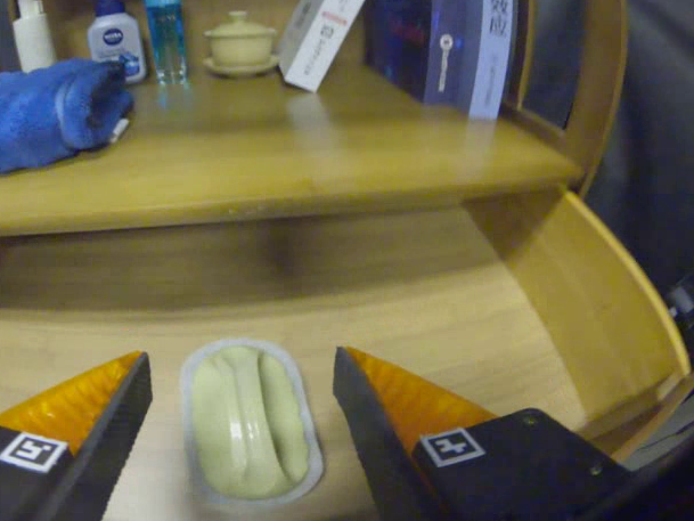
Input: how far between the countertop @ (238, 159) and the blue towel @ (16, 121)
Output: Best guess: 5.7 inches.
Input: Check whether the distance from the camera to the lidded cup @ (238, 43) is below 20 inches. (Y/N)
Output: Y
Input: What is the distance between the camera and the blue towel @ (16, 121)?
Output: 5.5 inches or so.
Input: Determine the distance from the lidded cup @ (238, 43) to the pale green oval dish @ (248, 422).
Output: It comes to 14.8 inches.
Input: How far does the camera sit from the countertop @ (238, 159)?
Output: About 8.1 inches from the camera.
